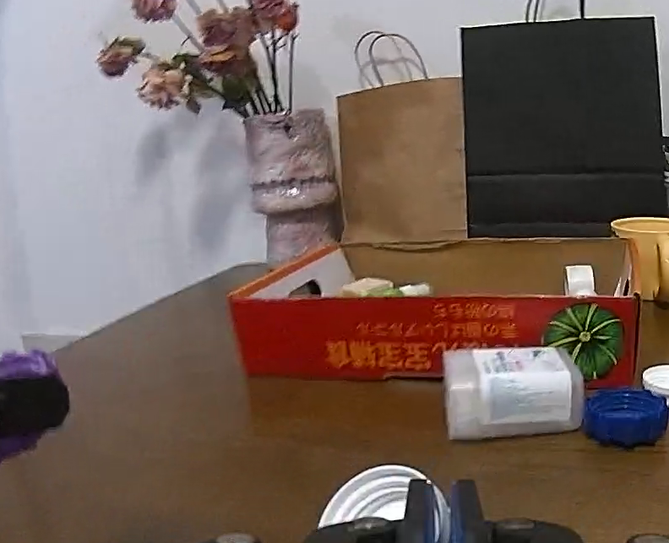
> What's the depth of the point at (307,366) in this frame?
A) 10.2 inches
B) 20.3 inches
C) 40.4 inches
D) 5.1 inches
B
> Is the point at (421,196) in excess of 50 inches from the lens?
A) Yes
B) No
B
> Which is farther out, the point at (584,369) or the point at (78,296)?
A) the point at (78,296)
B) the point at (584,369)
A
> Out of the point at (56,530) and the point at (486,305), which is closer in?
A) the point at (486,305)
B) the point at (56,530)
B
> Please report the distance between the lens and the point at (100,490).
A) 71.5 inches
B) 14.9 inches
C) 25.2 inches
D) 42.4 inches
B
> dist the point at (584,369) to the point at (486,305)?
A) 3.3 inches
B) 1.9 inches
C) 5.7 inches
A
